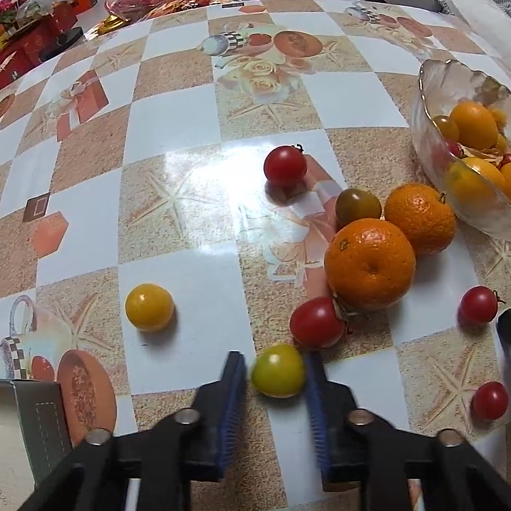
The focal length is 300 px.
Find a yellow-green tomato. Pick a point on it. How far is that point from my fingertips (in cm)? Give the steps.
Where the fingertips would meet: at (274, 361), depth ~ 13.1 cm
Yellow-green tomato: at (278, 371), depth ~ 11.1 cm
Ahead = object depth - fingertip depth = 11.1 - 13.1 = -2.0 cm
Right of the fingertips ~ 0.2 cm
Down from the fingertips ~ -0.1 cm
Total distance = sqrt(ahead**2 + right**2 + down**2) = sqrt((-2.0)**2 + 0.2**2 + (-0.1)**2) = 2.0 cm
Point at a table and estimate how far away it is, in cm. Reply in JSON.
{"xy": [186, 115], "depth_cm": 16.7}
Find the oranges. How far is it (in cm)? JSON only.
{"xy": [369, 264], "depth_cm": 10.8}
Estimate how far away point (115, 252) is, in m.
0.141
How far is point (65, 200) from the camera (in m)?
0.151
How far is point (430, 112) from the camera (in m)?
0.152
